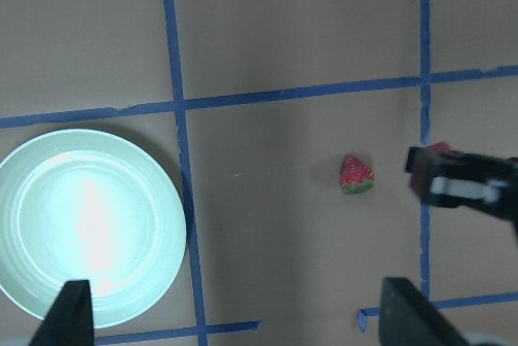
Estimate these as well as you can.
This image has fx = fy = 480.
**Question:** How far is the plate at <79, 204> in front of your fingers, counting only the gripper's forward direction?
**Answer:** approximately 11.9 in

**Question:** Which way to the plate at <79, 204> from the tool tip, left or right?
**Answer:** left

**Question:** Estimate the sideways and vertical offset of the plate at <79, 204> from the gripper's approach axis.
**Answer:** 5.4 in left / 2.1 in down

